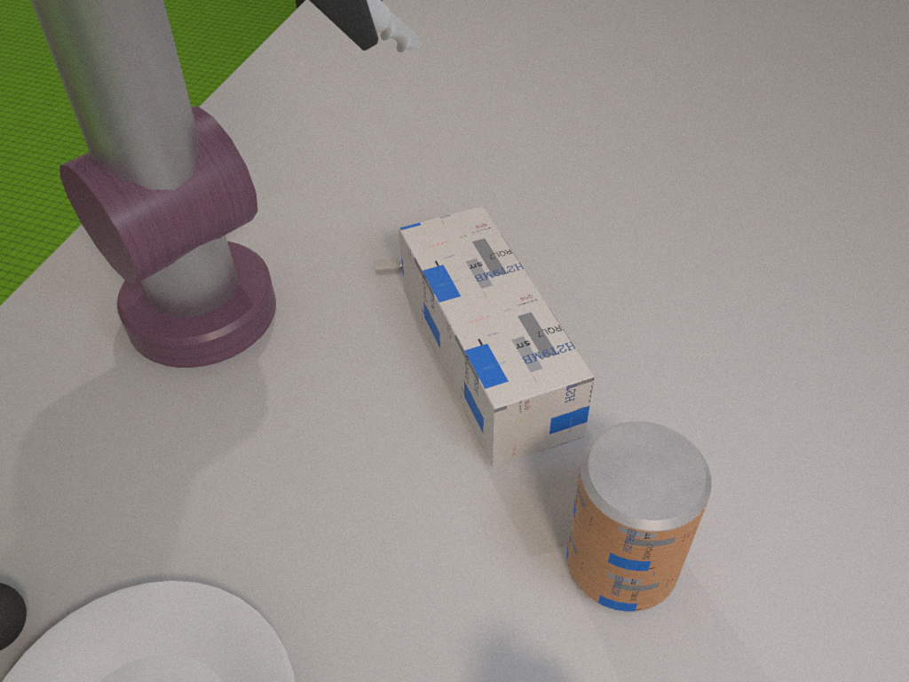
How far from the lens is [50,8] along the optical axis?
0.480 metres

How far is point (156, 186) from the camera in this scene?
57.7 centimetres

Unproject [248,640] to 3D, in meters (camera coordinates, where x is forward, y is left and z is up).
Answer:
(0.512, 0.126, -0.182)

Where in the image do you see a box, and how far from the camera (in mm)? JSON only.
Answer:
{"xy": [494, 337], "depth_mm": 602}

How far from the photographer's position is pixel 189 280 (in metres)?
0.645

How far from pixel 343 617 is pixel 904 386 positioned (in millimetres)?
459

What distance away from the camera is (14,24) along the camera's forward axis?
2.907m

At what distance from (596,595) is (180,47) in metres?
2.705

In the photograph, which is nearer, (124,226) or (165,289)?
(124,226)

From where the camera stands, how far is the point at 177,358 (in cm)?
66.9

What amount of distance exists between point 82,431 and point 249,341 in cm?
14.3

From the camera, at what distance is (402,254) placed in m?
0.700

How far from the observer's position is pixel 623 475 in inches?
18.75

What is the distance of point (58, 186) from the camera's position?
2.285 metres

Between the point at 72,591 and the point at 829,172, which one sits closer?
the point at 72,591

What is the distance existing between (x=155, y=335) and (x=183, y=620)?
0.764 ft

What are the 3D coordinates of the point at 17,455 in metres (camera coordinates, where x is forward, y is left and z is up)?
(0.628, 0.326, -0.085)

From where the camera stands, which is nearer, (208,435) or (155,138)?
(155,138)
